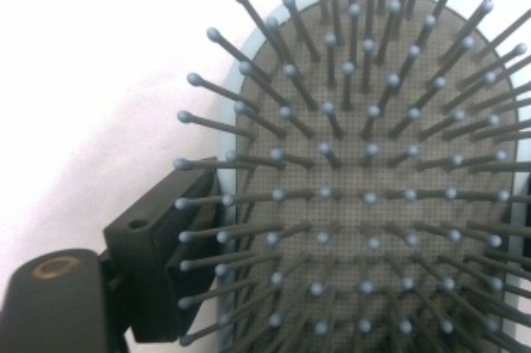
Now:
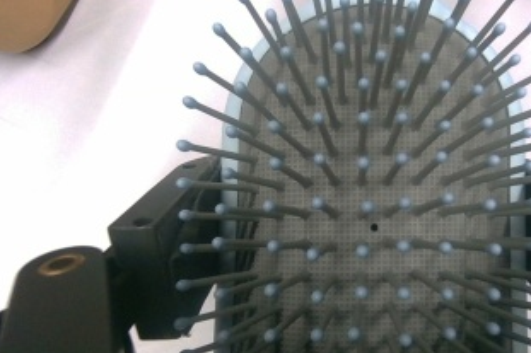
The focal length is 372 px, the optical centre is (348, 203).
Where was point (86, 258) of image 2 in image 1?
on the gripper
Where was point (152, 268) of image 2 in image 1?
on the gripper
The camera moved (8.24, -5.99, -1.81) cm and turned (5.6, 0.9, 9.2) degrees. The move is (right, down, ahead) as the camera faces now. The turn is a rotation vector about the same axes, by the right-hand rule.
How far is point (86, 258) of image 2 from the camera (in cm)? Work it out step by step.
Match in image 1: it moves with the camera, so can't triangulate
Estimated depth ≈ 7.0 cm
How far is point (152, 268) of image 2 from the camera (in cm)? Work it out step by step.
Match in image 1: it moves with the camera, so can't triangulate
Estimated depth ≈ 7.4 cm
